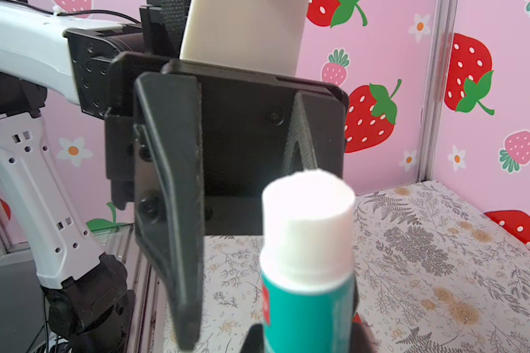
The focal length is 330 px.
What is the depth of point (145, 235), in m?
0.125
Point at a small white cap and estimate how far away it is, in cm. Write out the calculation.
Pixel: (308, 237)
Endpoints: (264, 229), (352, 231)
Apparent size = √((352 − 264)² + (231 − 229)²) = 88 px
Actual size ≈ 1.7 cm
Depth = focal length × actual size / apparent size = 330 × 1.7 / 88 = 6.4 cm
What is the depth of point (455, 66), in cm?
83.2
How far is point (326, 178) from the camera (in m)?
0.069
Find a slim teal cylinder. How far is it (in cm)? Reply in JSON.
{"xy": [308, 319], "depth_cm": 6.4}
